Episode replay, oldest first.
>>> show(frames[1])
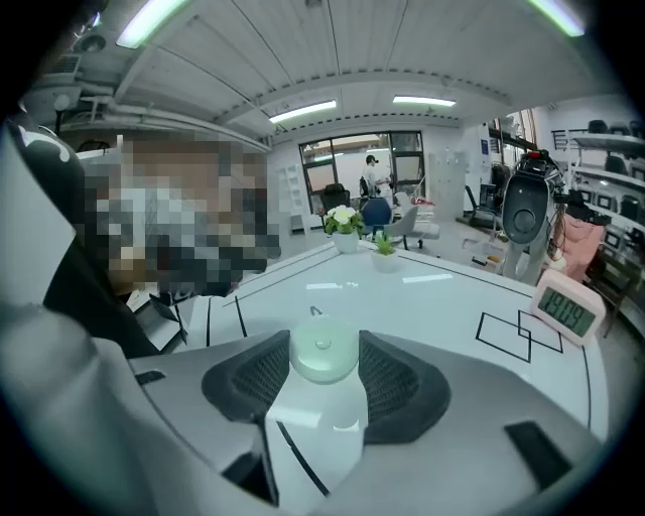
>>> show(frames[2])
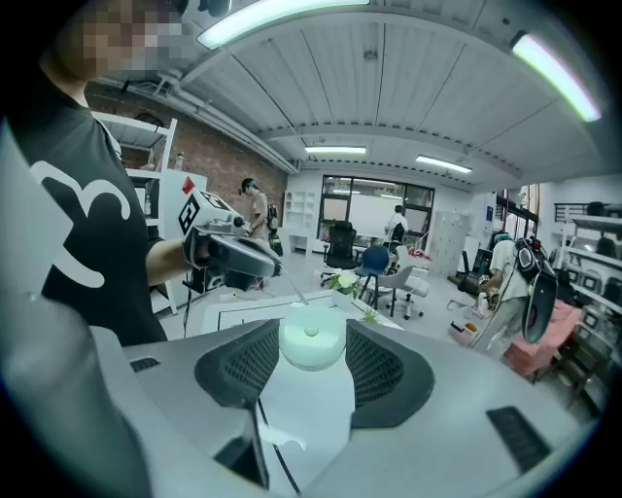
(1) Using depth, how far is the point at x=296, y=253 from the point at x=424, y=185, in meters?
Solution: My estimate is 4.48 m.
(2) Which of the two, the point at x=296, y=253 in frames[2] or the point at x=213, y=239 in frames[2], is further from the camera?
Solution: The point at x=296, y=253 in frames[2] sits farther back.
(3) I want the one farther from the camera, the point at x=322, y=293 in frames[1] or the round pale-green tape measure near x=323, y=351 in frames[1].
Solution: It would be the point at x=322, y=293 in frames[1].
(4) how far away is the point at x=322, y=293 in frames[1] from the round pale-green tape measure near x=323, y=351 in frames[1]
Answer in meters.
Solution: They're about 0.23 m apart.
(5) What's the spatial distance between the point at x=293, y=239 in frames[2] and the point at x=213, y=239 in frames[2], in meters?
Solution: Just about 4.51 m.
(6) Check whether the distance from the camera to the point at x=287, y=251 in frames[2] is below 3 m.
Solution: No.
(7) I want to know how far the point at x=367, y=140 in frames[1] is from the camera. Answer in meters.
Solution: Roughly 3.52 m from the viewpoint.
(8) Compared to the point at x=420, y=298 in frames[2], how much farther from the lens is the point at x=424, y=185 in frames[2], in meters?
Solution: Looks like 1.38 m.
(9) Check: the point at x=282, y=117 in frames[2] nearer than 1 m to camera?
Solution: No.
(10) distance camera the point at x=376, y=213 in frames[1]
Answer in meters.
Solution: 2.07 m from the camera.
